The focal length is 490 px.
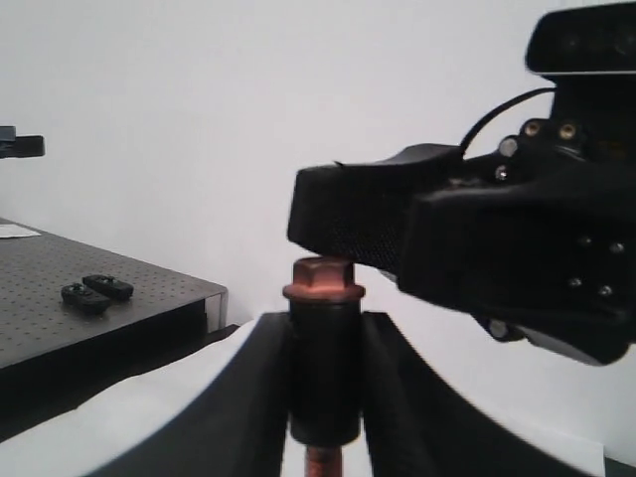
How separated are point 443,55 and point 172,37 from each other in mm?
498

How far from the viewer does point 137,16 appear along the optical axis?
92.8 cm

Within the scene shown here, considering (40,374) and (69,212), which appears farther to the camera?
(69,212)

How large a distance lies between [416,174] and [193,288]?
80.0 cm

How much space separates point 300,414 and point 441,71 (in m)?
0.655

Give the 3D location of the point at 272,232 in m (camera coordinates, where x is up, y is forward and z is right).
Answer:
(-0.026, 0.859, -0.081)

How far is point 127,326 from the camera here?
2.422ft

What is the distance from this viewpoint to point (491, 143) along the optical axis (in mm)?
630

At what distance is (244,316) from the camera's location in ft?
3.024

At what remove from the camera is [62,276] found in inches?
35.23

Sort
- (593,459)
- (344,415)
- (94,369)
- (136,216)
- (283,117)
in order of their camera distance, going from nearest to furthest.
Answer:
(344,415), (593,459), (94,369), (283,117), (136,216)

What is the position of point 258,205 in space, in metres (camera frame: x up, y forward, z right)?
(0.021, 0.864, -0.106)

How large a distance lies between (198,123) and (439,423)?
0.883 m

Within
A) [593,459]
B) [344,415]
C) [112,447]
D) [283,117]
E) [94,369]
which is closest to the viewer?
[344,415]

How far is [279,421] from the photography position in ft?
0.324

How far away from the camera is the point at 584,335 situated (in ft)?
0.484

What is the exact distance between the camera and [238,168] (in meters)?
0.872

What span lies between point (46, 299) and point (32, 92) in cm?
55.6

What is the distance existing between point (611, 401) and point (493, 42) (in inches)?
19.32

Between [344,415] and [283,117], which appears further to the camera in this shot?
[283,117]

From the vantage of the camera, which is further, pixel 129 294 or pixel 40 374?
pixel 129 294

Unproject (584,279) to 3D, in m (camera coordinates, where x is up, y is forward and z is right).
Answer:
(-0.019, 0.149, 0.080)

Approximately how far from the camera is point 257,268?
888mm
